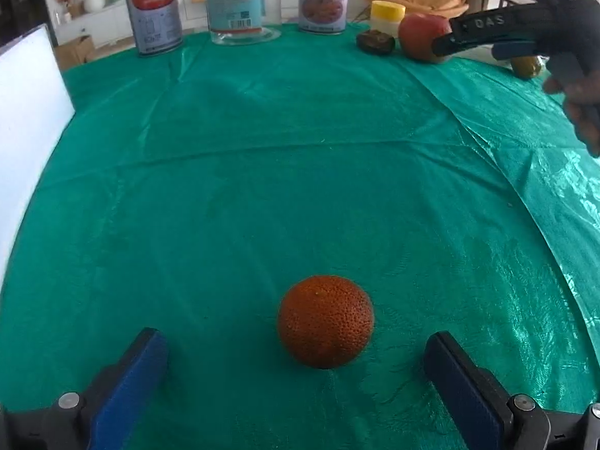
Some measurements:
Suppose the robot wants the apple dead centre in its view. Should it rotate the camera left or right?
right
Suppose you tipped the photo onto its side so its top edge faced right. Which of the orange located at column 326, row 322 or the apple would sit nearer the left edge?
the orange
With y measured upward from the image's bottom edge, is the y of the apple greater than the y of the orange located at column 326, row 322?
yes
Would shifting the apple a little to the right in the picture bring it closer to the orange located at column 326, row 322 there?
no
